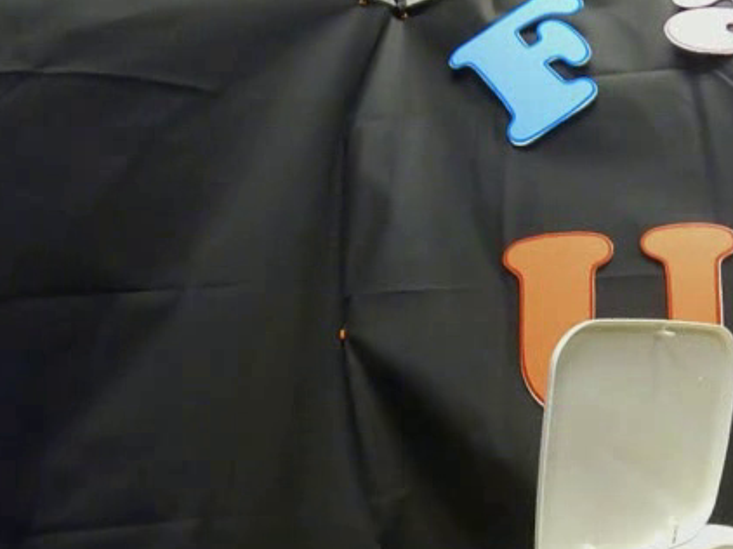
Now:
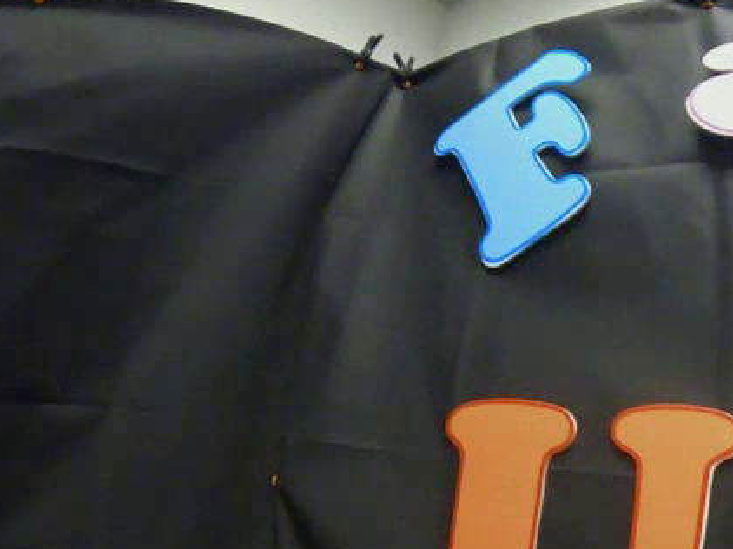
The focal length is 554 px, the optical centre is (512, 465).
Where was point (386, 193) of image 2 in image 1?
[409, 98]
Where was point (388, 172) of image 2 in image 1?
[406, 83]
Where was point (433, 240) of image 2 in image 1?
[462, 130]
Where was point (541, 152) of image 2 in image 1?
[551, 63]
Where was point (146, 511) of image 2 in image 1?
[238, 373]
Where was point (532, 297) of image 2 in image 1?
[558, 164]
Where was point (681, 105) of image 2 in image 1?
[659, 30]
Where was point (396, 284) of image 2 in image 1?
[435, 163]
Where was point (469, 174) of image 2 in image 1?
[488, 80]
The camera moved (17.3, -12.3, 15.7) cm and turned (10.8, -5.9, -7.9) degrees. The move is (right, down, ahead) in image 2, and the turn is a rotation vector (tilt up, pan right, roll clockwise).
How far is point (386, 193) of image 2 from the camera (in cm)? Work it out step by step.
Same point in image 1: (409, 98)
Lens distortion: too large to triangulate
Estimated depth ~ 69.9 cm
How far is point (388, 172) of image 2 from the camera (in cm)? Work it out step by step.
Same point in image 1: (406, 83)
Lens distortion: too large to triangulate
Estimated depth ~ 70.4 cm
